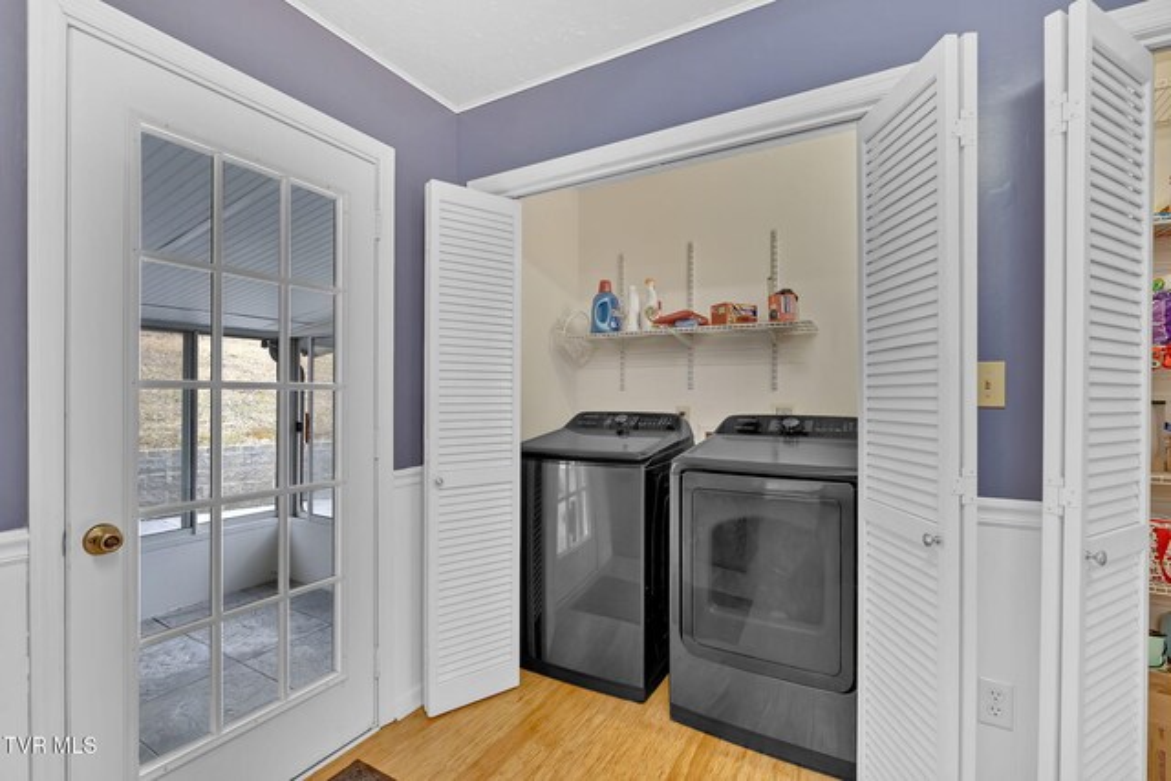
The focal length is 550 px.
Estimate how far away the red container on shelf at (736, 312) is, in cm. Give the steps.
Edges: (710, 314), (757, 312)
Real span: about 24.0 cm
Span in the image = sqrt((757 - 710)^2 + (314 - 312)^2) = 47 px
Distance from the camera = focal length * real span / span in the image = 550 * 24.0 / 47 = 280.9 cm
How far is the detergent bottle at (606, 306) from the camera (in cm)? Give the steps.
Edges: (606, 279), (606, 333)
Real span: about 30.4 cm
Span in the image = 333 - 279 = 54 px
Distance from the camera = focal length * real span / span in the image = 550 * 30.4 / 54 = 309.6 cm
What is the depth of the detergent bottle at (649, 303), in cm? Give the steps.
Edges: (650, 278), (647, 329)
Real span: about 29.2 cm
Span in the image = sqrt((650 - 647)^2 + (329 - 278)^2) = 51 px
Distance from the camera = focal length * real span / span in the image = 550 * 29.2 / 51 = 314.9 cm
